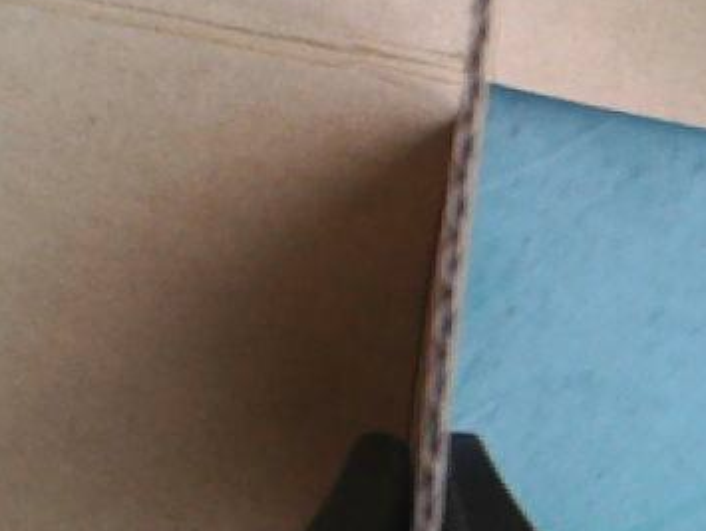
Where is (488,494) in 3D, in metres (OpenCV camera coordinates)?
(0.014, 0.024, 0.101)

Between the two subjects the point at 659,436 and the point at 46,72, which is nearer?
the point at 46,72

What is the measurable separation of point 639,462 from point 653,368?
0.020 m

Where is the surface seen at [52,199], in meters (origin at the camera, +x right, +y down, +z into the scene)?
(-0.052, -0.011, 0.174)

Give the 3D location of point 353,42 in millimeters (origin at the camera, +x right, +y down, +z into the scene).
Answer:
(0, -40, 176)

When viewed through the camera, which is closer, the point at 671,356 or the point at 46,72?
the point at 46,72

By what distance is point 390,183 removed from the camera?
182 millimetres

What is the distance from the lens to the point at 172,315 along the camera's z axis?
7.13 inches

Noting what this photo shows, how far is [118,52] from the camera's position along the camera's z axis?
17.1 cm

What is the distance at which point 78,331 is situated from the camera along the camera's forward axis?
180mm

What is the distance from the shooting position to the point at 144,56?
17.2cm

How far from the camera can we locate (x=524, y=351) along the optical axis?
0.638 feet

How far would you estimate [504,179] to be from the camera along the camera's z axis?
0.187 m

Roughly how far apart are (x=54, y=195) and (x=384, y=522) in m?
0.103

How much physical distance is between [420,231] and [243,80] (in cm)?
4.3

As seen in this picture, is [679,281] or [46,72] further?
[679,281]

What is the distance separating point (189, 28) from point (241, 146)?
0.022 m

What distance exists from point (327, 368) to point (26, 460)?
5.6 cm

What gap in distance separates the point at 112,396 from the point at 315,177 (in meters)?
0.054

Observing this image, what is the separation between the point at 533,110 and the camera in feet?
0.606

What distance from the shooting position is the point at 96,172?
17.5 centimetres
